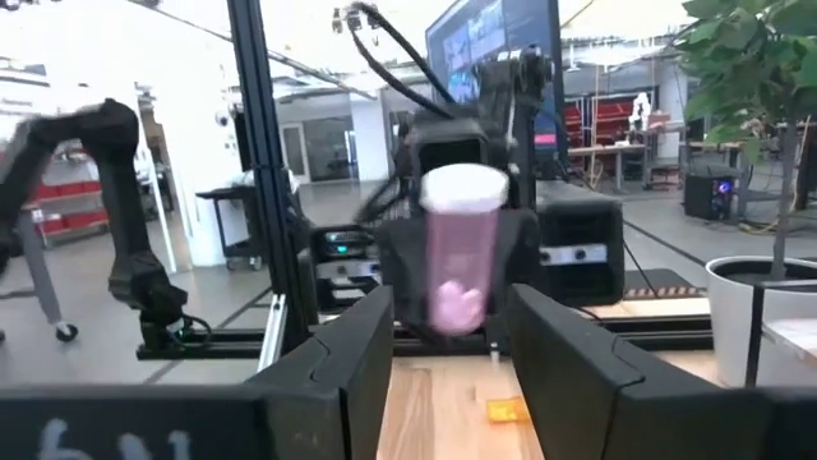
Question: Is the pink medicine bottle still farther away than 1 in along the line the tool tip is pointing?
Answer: yep

